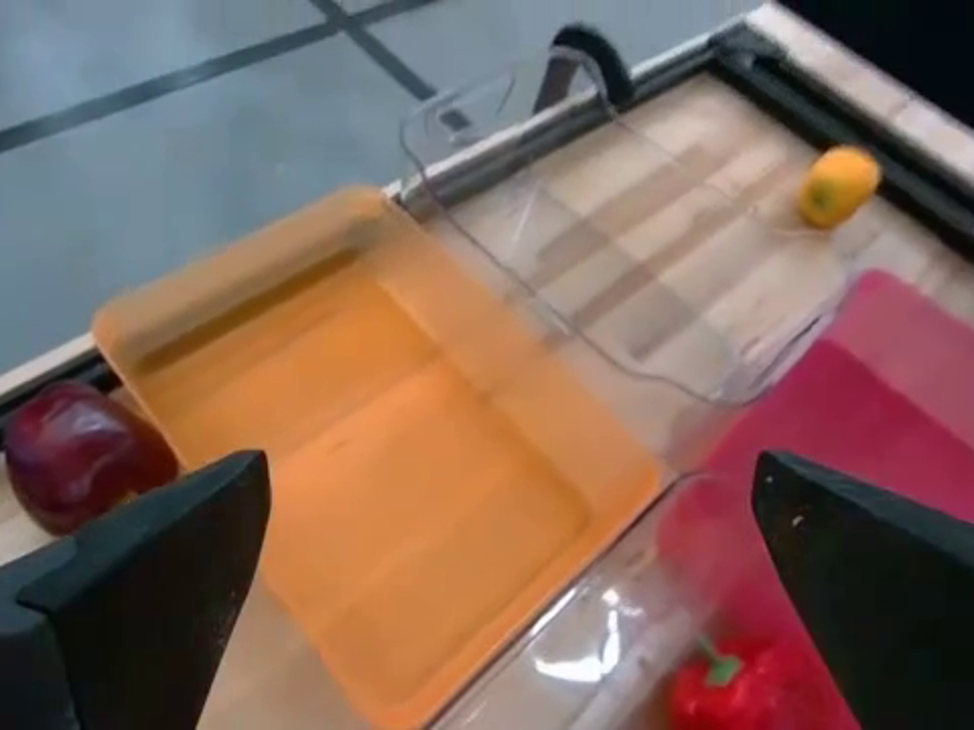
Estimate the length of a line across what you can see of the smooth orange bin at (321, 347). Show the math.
Real size ≈ 26.7 cm
Edges: (256, 235), (531, 617)
Size in pixels = √((531 - 256)² + (617 - 235)²) = 471 px
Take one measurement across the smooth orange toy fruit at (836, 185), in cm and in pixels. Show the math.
Real size ≈ 4.9 cm
Edges: (814, 163), (857, 206)
Size in pixels = √((857 - 814)² + (206 - 163)²) = 61 px
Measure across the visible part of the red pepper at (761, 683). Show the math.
Real size ≈ 6.5 cm
Edges: (672, 683), (816, 683)
Size in pixels = 816 - 672 = 144 px
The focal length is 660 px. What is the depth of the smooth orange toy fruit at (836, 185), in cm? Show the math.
Distance from the camera = focal length · real size / size in pixels = 660 · 4.9 / 61 = 53.0 cm
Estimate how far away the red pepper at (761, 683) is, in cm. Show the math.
Distance from the camera = focal length · real size / size in pixels = 660 · 6.5 / 144 = 29.8 cm
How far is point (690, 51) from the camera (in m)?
0.64
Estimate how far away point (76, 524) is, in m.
0.30
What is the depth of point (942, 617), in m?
0.07
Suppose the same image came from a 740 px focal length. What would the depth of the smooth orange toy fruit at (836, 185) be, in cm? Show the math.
Distance from the camera = focal length · real size / size in pixels = 740 · 4.9 / 61 = 59.4 cm
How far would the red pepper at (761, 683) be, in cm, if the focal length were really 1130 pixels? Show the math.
Distance from the camera = focal length · real size / size in pixels = 1130 · 6.5 / 144 = 51.0 cm
